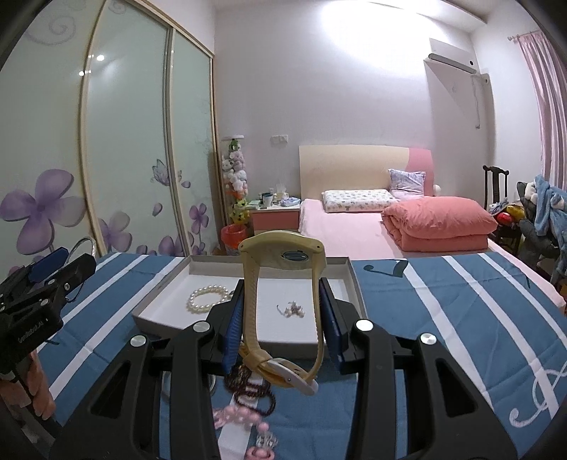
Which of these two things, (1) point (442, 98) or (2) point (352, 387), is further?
(1) point (442, 98)

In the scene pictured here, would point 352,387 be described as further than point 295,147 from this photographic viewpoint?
No

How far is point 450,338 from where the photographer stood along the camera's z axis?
0.20 m

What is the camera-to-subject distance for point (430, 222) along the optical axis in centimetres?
98.5

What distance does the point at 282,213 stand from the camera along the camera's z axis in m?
2.02

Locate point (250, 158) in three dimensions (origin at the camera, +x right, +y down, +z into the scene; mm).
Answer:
(-354, -761, 2229)

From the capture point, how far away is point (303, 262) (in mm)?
117

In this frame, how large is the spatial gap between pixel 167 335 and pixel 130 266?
330mm

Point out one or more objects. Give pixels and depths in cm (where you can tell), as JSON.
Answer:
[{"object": "white pearl bracelet", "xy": [207, 299]}, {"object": "shallow grey cardboard tray", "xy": [353, 284], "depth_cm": 33.0}]

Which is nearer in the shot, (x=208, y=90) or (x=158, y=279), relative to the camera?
(x=158, y=279)

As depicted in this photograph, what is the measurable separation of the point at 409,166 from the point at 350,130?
2.395 feet

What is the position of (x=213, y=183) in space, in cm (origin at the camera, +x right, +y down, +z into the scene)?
(-73.0, -49.2, 219.1)

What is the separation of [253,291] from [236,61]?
264.4cm

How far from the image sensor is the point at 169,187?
1463 mm

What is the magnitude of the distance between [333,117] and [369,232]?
132.6 cm

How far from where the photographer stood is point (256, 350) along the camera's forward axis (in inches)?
3.67

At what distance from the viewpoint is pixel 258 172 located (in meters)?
2.27

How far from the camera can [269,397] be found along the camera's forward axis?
0.17 metres
